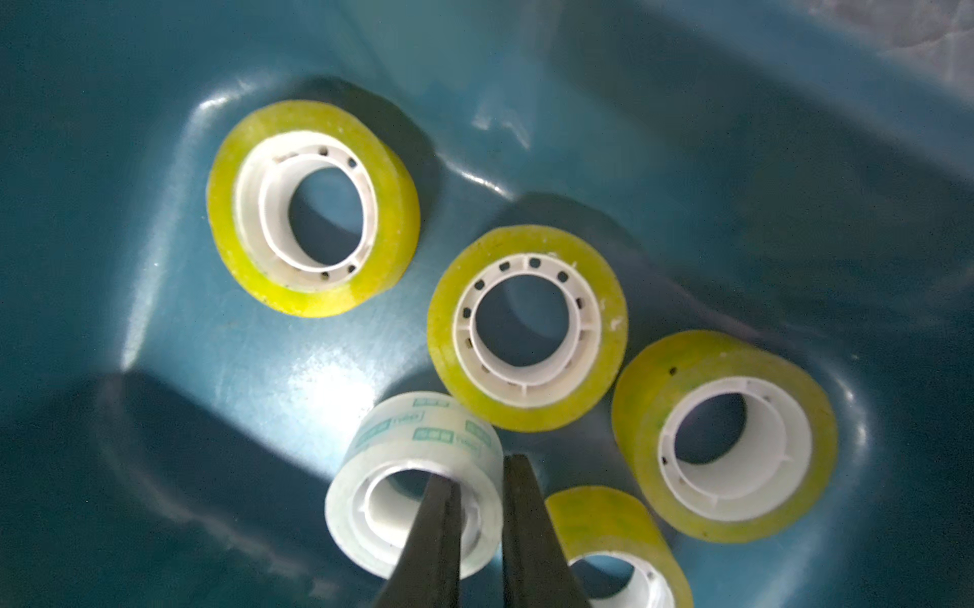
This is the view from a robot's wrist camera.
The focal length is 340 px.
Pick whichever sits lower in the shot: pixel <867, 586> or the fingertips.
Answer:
Pixel <867, 586>.
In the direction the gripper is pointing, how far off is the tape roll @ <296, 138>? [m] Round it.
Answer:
0.03 m.
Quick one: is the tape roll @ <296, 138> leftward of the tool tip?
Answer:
Yep.
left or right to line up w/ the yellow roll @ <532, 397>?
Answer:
Right.
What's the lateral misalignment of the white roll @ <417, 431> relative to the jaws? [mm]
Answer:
Left: 17 mm.
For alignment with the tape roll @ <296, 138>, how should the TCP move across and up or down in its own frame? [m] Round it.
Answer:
Left: 0.05 m, then up: 0.08 m.
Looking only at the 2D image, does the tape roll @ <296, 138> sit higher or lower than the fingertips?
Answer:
Higher.
